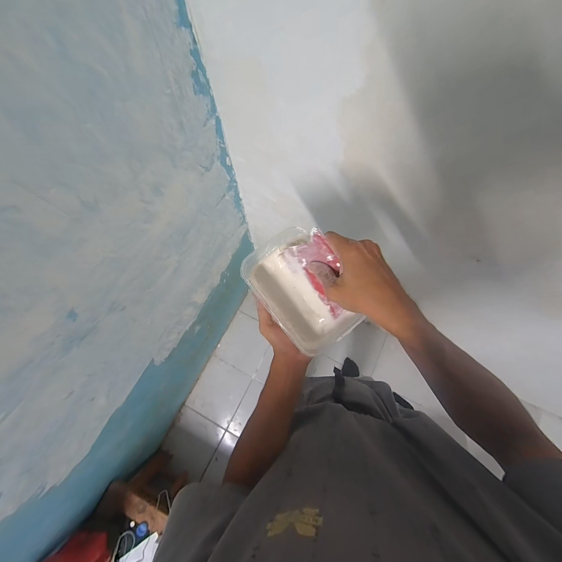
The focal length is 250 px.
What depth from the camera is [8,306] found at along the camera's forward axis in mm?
348

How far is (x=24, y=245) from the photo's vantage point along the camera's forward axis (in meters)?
0.326

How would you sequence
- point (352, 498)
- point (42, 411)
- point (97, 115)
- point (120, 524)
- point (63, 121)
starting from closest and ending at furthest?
point (352, 498), point (63, 121), point (97, 115), point (42, 411), point (120, 524)

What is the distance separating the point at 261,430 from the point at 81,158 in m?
0.464

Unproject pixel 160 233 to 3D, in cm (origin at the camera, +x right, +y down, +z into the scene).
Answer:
(-27.3, -10.9, 56.2)

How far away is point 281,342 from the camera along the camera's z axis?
0.381 m

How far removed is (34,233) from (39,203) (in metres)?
0.043

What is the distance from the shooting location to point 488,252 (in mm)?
561

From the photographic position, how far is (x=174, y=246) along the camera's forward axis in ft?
2.102

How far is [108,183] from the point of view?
1.292ft

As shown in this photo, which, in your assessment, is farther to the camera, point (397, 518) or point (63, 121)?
point (63, 121)

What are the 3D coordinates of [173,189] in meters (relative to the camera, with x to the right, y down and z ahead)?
(-0.232, -0.198, 0.534)

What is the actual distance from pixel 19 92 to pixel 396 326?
45.8 cm

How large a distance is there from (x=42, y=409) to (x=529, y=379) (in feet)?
7.678

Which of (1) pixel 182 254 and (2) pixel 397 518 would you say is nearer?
(2) pixel 397 518

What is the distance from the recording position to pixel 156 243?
1.866ft

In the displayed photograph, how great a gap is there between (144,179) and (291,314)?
36.2 centimetres

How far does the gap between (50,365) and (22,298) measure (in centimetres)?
16.8

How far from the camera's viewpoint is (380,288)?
260 millimetres

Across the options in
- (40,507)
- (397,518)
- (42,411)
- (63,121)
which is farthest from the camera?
(40,507)

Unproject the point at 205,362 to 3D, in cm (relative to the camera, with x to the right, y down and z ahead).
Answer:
(-45.3, 49.0, 149.2)

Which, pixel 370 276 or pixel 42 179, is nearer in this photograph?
pixel 370 276

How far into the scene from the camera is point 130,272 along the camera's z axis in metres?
0.531
